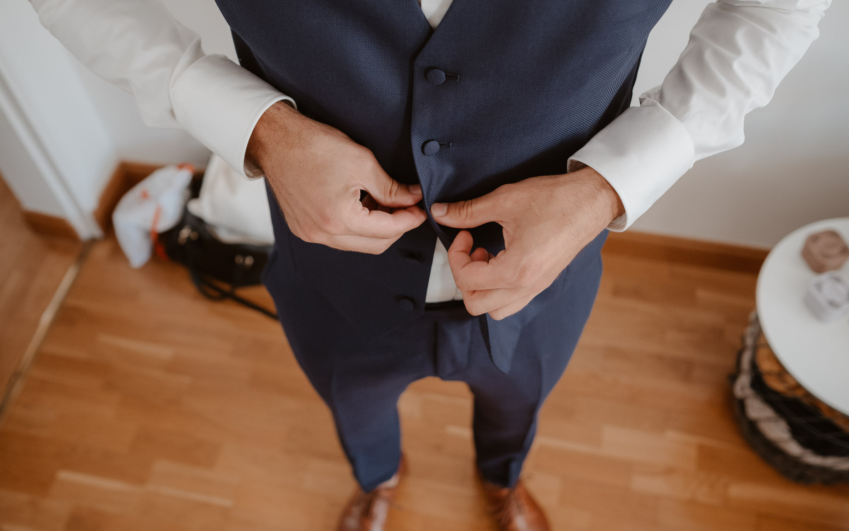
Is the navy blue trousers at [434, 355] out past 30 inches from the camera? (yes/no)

Yes

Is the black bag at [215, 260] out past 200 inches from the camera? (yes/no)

No

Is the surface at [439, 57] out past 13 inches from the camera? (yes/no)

Yes

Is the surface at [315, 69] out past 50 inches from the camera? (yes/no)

No

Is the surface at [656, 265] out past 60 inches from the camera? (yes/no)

Yes

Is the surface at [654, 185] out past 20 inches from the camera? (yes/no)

Yes

